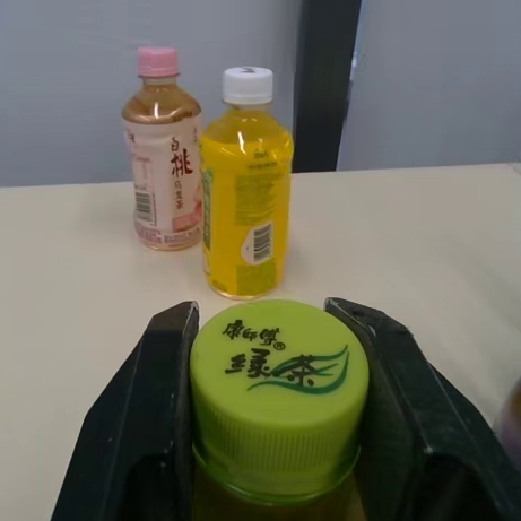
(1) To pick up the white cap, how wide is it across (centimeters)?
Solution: 2.9 centimetres
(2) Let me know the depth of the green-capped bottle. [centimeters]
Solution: 7.1 centimetres
